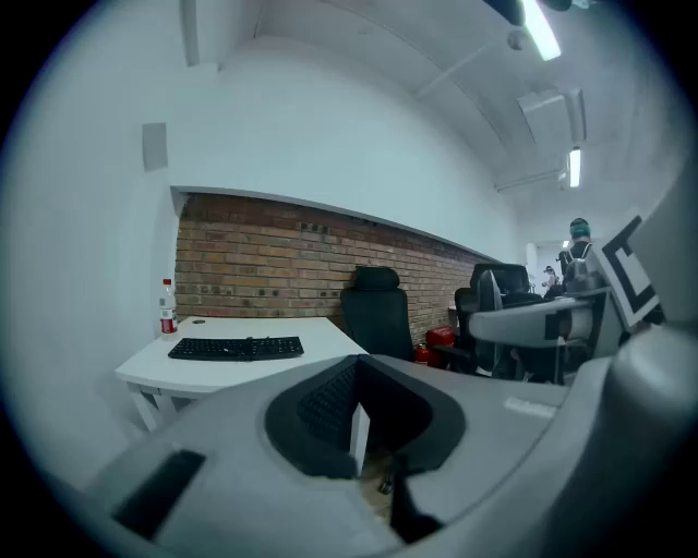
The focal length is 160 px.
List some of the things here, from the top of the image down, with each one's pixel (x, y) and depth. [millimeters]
1. black office chair: [375, 310]; 984 mm
2. red box: [444, 335]; 1336 mm
3. black keyboard: [279, 342]; 529 mm

